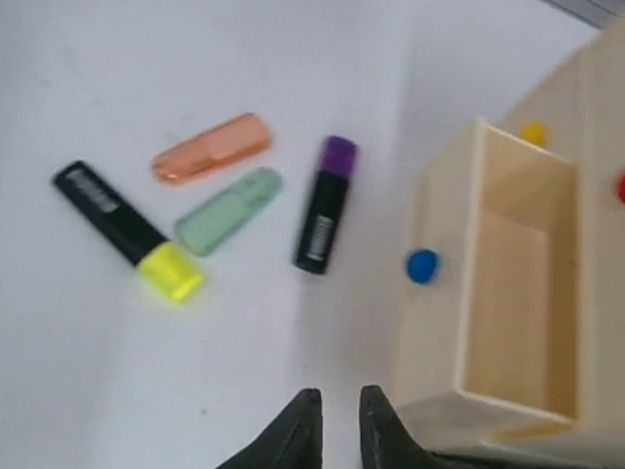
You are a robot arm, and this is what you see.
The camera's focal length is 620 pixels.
Question: If I add a logo on one half, which half makes it overlap the blue knob, left or right?
Answer: Right.

Question: After a horizontal flip of the image, would the yellow cap at (166,266) sit on the right side of the blue knob?
Answer: Yes.

Question: After swapping the purple-capped black highlighter at (331,188) with the yellow cap at (166,266), is the purple-capped black highlighter at (331,188) on the left or right side of the yellow cap at (166,266), as seen by the camera?
Answer: Left.

Question: Using screen coordinates where y increases downward, is the dy needed to move a cursor from the orange highlighter at (240,137) to the blue knob negative or positive?
Answer: Positive.

